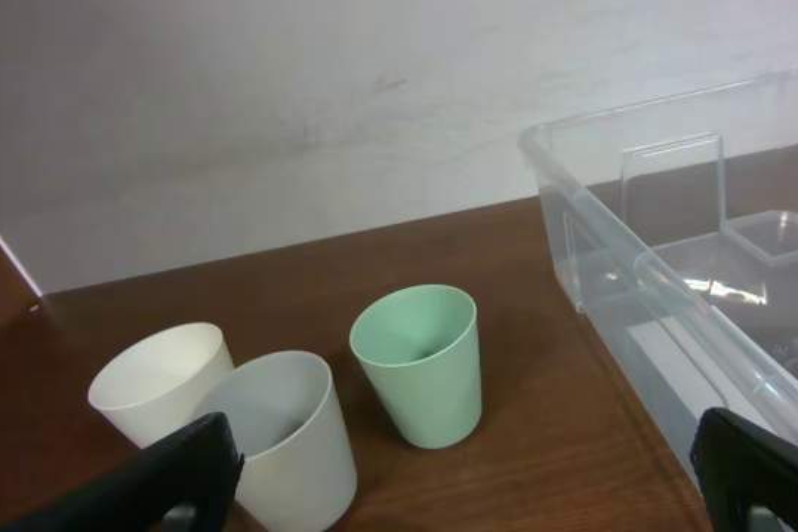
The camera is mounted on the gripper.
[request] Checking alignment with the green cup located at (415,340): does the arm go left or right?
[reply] left
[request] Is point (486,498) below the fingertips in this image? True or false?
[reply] true
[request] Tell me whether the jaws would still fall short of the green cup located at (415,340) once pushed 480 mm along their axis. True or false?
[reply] false
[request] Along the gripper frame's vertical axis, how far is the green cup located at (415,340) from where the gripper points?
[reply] down by 122 mm
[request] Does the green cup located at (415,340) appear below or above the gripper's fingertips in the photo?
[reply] above
